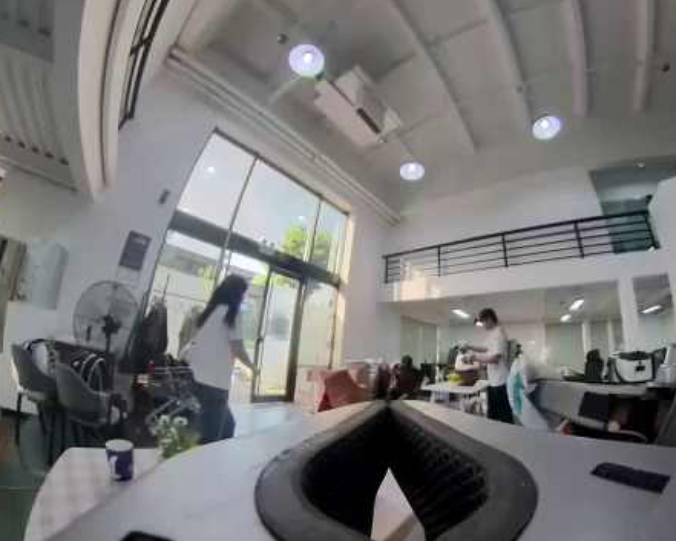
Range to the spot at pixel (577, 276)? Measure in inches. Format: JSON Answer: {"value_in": 111.5}
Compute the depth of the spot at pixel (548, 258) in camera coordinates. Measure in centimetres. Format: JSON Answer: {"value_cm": 330.7}
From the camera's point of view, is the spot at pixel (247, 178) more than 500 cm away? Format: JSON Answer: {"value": false}
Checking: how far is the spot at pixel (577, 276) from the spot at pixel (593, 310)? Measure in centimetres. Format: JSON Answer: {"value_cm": 261.3}
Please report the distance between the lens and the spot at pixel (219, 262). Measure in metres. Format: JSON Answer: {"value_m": 3.590}
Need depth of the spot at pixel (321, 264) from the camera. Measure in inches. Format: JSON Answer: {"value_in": 200.3}
